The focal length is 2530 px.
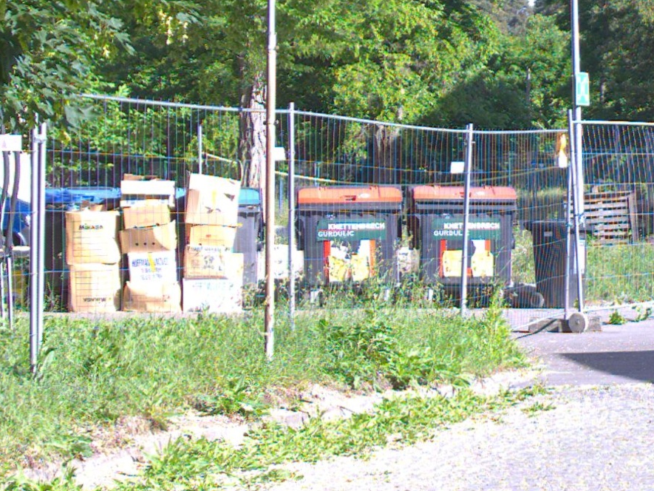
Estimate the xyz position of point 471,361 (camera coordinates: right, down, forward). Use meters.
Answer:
(1.05, 0.85, 18.45)

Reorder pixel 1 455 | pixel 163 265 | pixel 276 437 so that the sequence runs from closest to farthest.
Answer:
pixel 1 455
pixel 276 437
pixel 163 265

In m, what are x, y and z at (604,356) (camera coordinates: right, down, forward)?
(2.38, 0.94, 21.59)

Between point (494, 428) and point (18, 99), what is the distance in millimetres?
3960

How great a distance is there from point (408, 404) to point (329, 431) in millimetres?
1759

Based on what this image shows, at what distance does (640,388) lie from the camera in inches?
696

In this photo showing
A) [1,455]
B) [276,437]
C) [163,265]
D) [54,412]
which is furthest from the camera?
[163,265]

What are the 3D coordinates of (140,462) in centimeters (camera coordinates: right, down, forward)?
(-101, 116, 1373)

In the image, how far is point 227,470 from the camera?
521 inches

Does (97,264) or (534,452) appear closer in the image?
(534,452)

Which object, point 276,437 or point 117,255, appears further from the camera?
point 117,255

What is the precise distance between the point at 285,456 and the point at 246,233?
15359 mm

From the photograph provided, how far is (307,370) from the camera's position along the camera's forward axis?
16.7m

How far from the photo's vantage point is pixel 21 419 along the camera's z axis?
13199 mm

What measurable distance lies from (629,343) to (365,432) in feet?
25.7

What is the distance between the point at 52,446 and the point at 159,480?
1.87 feet

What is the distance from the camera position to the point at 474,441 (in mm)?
14458

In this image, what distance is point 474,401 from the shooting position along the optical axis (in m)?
16.9

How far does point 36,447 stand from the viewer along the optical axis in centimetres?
1290

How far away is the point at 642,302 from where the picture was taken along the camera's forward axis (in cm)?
2538

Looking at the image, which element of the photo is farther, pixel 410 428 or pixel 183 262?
pixel 183 262

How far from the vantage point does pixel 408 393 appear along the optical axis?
17501 mm

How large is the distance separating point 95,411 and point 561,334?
10.7m
